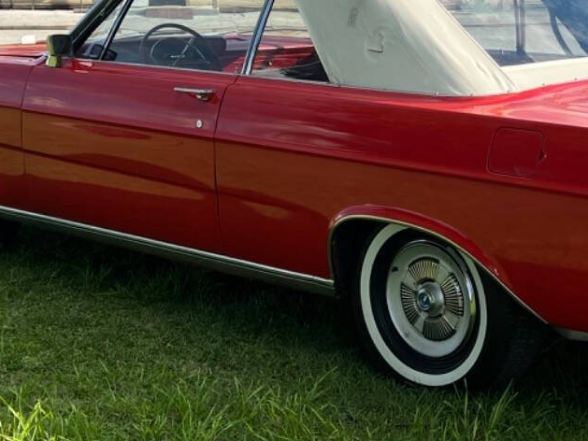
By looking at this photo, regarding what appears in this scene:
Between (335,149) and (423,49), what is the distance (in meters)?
0.44

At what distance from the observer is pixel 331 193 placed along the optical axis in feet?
12.1

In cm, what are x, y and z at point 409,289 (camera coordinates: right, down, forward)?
(39, 23, 369)

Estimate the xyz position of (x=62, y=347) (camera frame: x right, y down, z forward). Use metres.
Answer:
(-0.87, 0.47, 4.25)

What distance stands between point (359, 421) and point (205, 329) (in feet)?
3.48

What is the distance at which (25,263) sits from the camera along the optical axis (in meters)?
5.32

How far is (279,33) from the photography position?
401 cm

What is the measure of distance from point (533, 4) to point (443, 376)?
145cm

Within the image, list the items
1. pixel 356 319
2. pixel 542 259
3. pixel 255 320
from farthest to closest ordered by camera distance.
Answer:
1. pixel 255 320
2. pixel 356 319
3. pixel 542 259

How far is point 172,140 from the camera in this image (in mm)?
4171

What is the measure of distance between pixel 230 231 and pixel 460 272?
956 millimetres

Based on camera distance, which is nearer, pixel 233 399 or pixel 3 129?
pixel 233 399

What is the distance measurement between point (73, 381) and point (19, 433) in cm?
51

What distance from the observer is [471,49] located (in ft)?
11.8

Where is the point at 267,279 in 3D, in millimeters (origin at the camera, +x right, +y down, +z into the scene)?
(-94, 215, 4061)

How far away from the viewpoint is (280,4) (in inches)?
158

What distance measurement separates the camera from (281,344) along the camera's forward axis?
421 centimetres

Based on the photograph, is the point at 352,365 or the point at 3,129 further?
the point at 3,129

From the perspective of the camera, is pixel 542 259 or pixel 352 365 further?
pixel 352 365

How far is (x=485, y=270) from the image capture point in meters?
3.34

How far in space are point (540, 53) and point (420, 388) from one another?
1256 millimetres

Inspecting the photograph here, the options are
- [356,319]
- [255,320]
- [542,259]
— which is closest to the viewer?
[542,259]

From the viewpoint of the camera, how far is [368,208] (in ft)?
11.7
